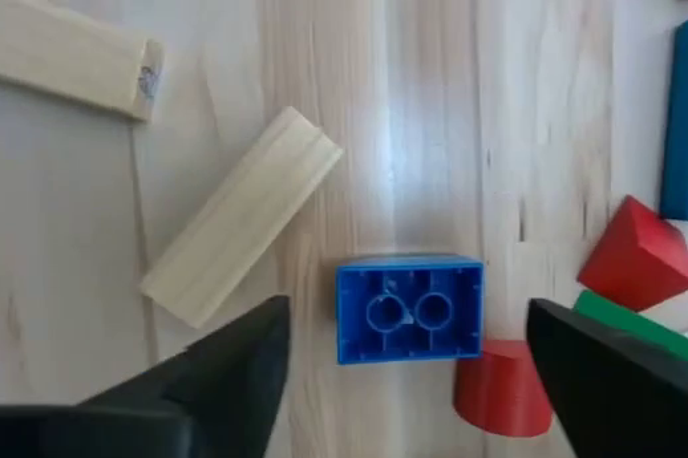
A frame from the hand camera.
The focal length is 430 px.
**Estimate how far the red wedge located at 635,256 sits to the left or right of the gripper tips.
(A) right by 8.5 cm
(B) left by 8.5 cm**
A

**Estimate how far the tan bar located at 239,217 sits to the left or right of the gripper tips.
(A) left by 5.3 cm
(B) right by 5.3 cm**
A

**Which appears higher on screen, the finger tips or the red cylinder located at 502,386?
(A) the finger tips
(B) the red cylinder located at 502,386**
A

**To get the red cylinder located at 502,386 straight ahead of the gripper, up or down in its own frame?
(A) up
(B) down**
B

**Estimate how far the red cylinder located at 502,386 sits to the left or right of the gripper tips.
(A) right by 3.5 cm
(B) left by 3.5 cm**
A

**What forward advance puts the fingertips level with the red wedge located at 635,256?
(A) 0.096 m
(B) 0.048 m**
B

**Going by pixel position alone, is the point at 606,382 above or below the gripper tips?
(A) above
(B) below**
B

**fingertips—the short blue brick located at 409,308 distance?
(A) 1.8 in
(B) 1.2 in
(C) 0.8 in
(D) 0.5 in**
B

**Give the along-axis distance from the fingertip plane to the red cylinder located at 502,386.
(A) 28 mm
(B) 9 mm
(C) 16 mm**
A

